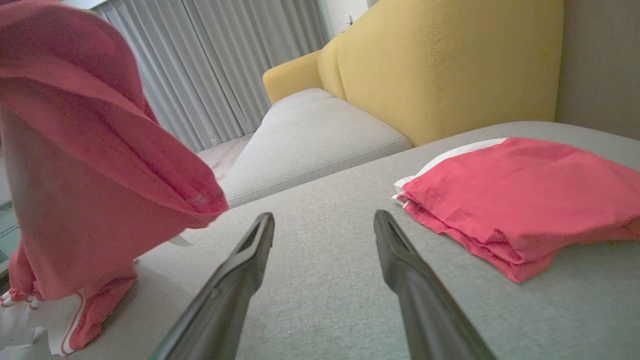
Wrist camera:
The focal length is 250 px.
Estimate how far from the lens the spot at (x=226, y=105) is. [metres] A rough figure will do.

3.49

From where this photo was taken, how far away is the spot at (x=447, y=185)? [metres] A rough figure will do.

0.25

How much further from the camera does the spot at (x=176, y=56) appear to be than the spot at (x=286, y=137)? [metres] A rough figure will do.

2.28

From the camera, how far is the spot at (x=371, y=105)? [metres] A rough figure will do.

0.98

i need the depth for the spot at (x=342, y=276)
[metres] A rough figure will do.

0.23

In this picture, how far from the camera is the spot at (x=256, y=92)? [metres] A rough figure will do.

3.45

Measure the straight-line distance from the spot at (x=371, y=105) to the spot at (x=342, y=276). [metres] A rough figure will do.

0.89

